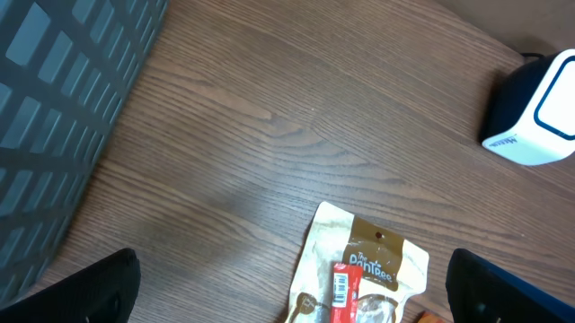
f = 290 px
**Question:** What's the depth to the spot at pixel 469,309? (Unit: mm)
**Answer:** 76 mm

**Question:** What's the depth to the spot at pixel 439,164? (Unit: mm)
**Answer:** 380 mm

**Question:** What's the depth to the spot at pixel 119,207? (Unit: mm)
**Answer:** 294 mm

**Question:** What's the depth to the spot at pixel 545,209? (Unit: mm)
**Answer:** 411 mm

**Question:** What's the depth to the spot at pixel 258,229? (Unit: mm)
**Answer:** 321 mm

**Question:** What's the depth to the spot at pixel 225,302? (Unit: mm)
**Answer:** 307 mm

